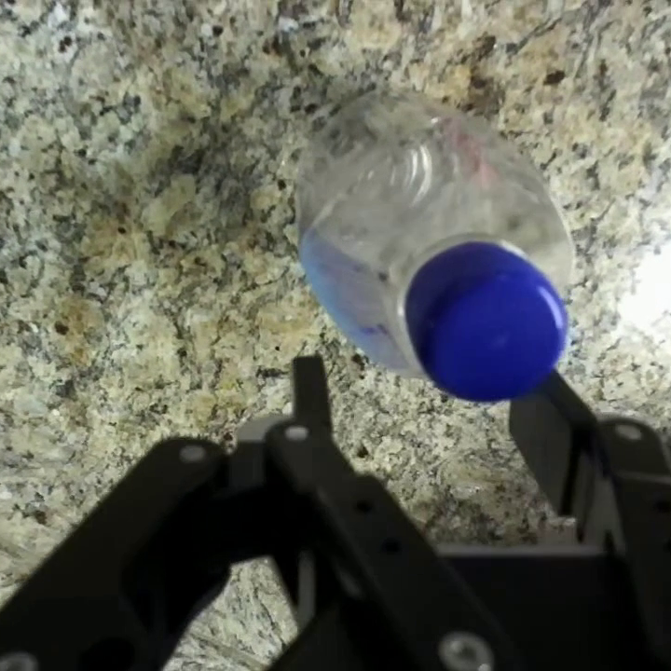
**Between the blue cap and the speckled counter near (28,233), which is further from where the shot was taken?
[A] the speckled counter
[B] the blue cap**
A

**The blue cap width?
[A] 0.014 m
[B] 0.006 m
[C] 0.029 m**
C

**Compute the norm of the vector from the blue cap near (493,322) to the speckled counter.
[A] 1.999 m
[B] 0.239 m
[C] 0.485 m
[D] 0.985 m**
B

